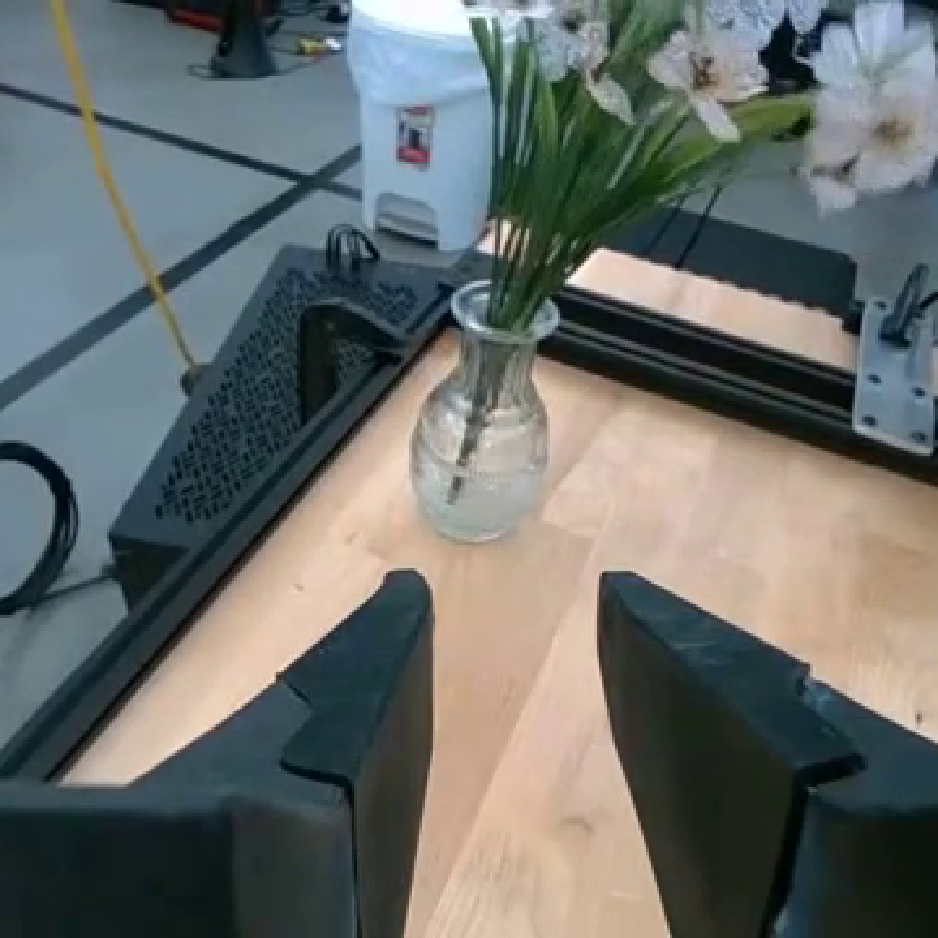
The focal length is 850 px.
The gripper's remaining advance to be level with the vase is 12.1 inches.
